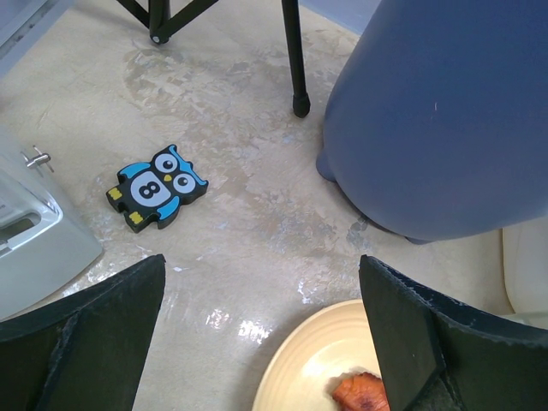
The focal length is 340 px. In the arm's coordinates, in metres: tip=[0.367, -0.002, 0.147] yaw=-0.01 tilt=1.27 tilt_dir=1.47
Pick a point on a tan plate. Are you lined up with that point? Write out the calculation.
Tan plate: pixel (330, 346)
Spot straight below the gripper: (219, 304)
Gap right in the picture ≈ 0.091 m
Gap up in the picture ≈ -0.030 m
Picture right, in the arm's axes = (cos(yaw), sin(yaw)) = (cos(-0.01), sin(-0.01)) = (1.000, -0.010)
Picture up, in the arm's axes = (-sin(yaw), cos(yaw)) = (0.010, 1.000)
Move = gap right * picture right + gap up * picture up = 0.091 * (1.000, -0.010) + (-0.030) * (0.010, 1.000) = (0.091, -0.031) m
Target = tip + move = (0.367, -0.002) + (0.091, -0.031) = (0.458, -0.033) m
Length of the move = sqrt(0.091^2 + (-0.031)^2) = 0.096 m
Lined up (within 0.02 m)? 0.096 >= 0.02, so no
